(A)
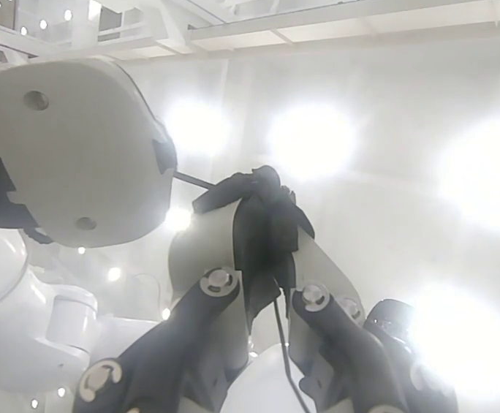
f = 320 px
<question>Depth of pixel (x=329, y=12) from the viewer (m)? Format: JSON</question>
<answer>{"estimate_m": 4.70}</answer>
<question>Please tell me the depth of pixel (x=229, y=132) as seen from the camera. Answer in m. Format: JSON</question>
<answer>{"estimate_m": 5.99}</answer>
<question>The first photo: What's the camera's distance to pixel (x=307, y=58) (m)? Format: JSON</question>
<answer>{"estimate_m": 5.29}</answer>
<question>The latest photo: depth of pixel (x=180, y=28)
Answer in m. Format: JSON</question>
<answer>{"estimate_m": 6.05}</answer>
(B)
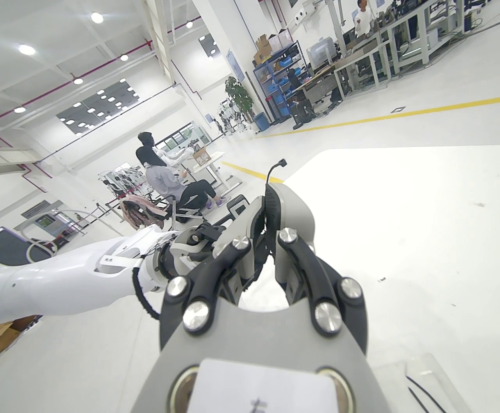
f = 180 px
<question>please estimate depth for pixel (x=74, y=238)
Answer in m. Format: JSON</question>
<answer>{"estimate_m": 4.67}</answer>
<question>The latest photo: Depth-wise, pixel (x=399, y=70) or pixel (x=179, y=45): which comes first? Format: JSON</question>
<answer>{"estimate": "pixel (x=399, y=70)"}</answer>
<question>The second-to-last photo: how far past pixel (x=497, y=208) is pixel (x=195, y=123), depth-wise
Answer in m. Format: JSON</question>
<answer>{"estimate_m": 1.89}</answer>
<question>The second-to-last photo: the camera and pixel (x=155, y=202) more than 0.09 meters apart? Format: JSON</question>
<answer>{"estimate": true}</answer>
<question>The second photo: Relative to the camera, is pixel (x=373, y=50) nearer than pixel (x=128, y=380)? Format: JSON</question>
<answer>{"estimate": false}</answer>
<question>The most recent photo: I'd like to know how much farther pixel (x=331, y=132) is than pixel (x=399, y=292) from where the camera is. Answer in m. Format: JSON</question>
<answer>{"estimate_m": 2.52}</answer>
